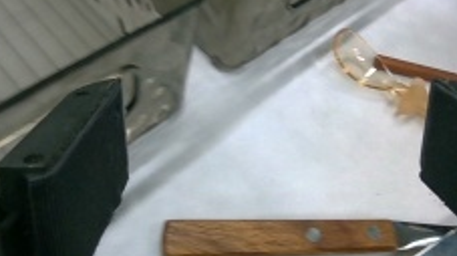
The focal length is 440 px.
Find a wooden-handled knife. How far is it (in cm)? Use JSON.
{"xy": [196, 240], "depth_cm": 17.3}
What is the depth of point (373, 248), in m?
0.18
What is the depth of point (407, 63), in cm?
26.4
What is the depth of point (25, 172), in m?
0.06
